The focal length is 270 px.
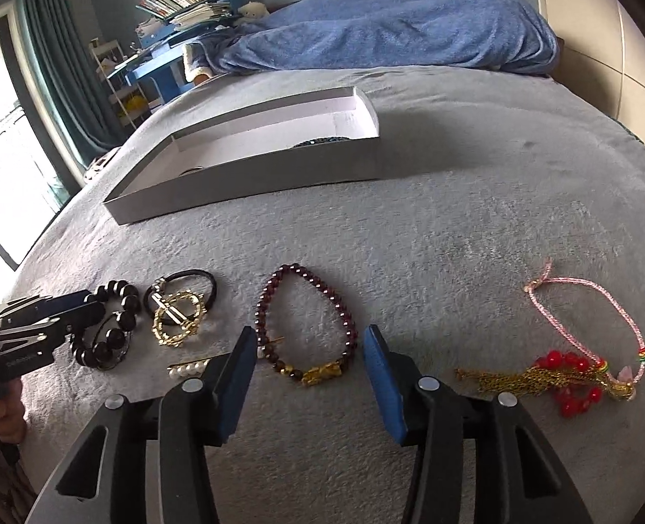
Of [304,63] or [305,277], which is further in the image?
[304,63]

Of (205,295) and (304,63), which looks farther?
(304,63)

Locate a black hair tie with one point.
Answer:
(177, 312)

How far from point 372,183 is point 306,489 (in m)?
0.205

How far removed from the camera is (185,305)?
15.6cm

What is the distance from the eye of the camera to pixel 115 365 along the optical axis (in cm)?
13.3

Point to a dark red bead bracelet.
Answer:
[306, 317]

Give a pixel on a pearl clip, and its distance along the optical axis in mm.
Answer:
(189, 368), 125 mm

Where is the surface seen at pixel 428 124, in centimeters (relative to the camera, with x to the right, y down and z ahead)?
(13.0, -16.5, 28.2)

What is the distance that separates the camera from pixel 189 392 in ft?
0.221

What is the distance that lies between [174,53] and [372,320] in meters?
1.704

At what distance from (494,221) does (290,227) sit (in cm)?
14.6

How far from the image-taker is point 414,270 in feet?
0.486

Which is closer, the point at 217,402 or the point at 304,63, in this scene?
the point at 217,402

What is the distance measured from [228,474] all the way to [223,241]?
0.156 m

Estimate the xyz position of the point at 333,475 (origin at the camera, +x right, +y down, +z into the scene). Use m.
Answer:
(0.006, 0.085, 0.084)

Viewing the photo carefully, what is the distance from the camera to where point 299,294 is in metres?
0.151

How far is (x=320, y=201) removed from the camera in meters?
0.205

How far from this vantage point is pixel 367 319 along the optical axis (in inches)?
5.24

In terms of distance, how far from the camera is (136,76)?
112.0 cm
